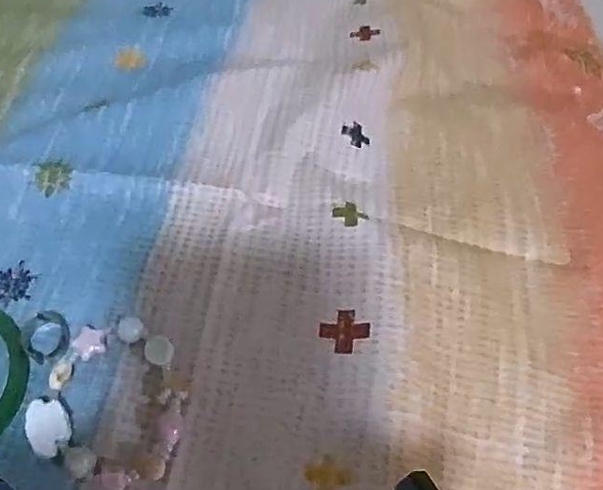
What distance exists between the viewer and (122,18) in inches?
14.20

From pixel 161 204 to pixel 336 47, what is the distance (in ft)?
0.559

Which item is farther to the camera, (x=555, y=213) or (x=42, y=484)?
(x=555, y=213)

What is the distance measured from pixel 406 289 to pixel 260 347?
68 mm

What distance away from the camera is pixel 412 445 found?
20.1 cm

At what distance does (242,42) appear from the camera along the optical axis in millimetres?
351

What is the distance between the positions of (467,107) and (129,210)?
0.680ft

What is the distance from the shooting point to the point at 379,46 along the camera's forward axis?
1.181 ft

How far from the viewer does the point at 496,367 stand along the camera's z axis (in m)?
0.227

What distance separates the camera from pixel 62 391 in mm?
198

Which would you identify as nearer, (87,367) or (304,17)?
(87,367)

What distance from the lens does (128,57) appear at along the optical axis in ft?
1.089

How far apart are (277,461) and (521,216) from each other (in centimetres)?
17.7

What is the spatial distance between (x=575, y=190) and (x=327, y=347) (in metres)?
0.185

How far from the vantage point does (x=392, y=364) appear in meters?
0.220

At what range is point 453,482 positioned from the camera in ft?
0.640

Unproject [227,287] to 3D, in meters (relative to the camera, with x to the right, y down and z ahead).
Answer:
(-0.030, 0.017, 0.233)

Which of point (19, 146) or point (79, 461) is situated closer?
point (79, 461)

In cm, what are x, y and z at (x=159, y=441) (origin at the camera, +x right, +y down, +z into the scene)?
(-4.9, 6.8, 19.0)

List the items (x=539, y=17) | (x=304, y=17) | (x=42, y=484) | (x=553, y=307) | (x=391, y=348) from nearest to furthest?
1. (x=42, y=484)
2. (x=391, y=348)
3. (x=553, y=307)
4. (x=304, y=17)
5. (x=539, y=17)

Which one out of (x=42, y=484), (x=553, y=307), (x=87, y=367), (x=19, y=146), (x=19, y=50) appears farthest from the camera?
(x=19, y=50)

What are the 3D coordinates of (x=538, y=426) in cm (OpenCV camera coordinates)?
(9.9, 6.9, 21.5)
